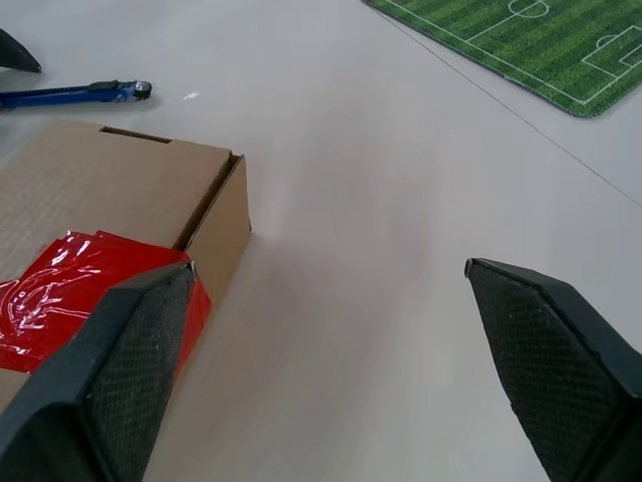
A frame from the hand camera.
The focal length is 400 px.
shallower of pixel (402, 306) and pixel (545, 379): Pixel (545, 379)
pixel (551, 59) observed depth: 0.306 m
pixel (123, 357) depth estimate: 0.063 m
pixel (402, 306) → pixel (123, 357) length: 0.144 m
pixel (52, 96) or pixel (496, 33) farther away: Pixel (496, 33)
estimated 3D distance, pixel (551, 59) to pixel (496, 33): 0.052 m
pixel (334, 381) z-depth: 0.169 m
